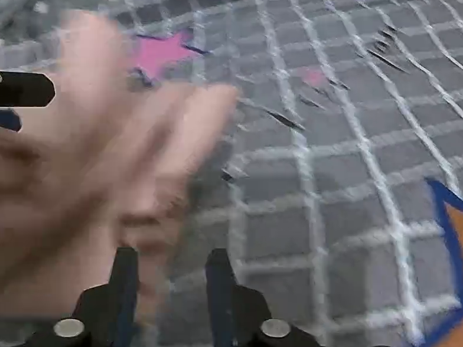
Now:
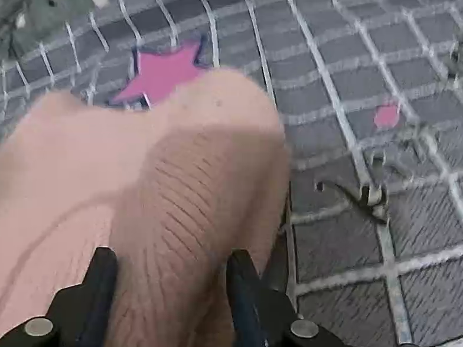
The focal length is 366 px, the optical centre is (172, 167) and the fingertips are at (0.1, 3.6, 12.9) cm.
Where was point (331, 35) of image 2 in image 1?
[286, 27]
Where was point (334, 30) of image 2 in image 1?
[289, 23]
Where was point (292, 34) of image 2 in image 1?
[256, 26]
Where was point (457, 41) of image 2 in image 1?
[382, 33]
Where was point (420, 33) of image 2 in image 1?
[353, 27]
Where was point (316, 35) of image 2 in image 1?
[276, 27]
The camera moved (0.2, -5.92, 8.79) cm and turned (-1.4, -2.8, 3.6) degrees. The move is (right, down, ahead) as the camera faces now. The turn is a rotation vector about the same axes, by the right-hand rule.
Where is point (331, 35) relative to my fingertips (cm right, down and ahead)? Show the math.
Match in image 1: (286, 27)
Lens distortion: too large to triangulate
Estimated depth ≈ 25.5 cm
Right of the camera ≈ 12.5 cm
Down from the camera ≈ -10.4 cm
From the fingertips = (right, down, depth) − fingertips = (12.5, -10.4, 25.5) − (0.1, 3.6, 12.9) = (12.4, -14.0, 12.6) cm
If I closed now, would that point be between the fingertips? no
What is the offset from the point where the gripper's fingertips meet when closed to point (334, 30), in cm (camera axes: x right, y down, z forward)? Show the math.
Match in image 1: (289, 23)
Lens distortion: too large to triangulate
Estimated depth ≈ 25.8 cm
Right of the camera ≈ 13.0 cm
Down from the camera ≈ -11.0 cm
From the fingertips = (right, down, depth) − fingertips = (13.0, -11.0, 25.8) − (0.1, 3.6, 12.9) = (12.9, -14.6, 12.9) cm
If I closed now, would that point be between the fingertips? no
